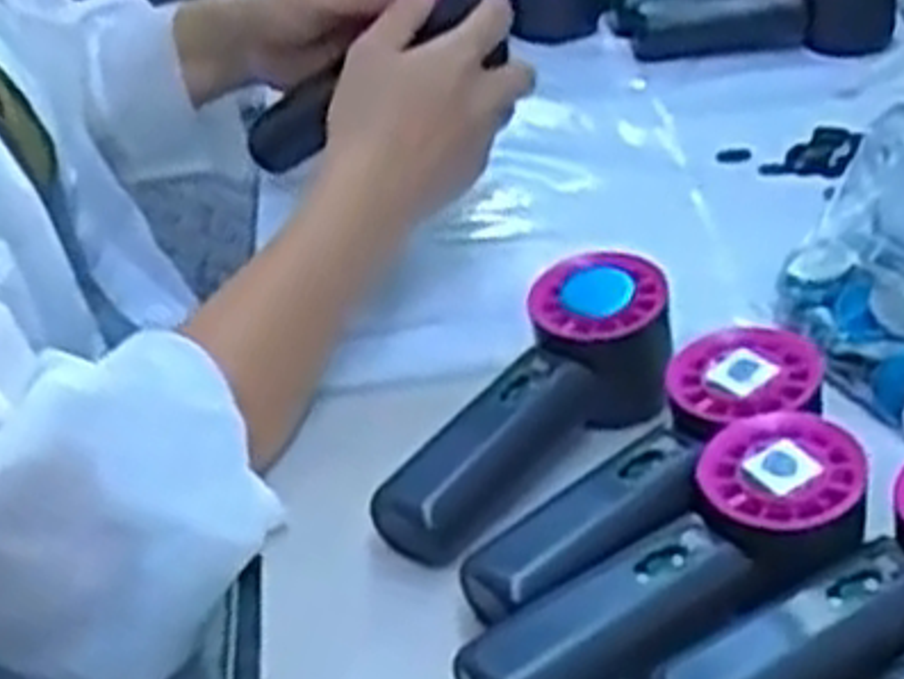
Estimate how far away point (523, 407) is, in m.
0.580
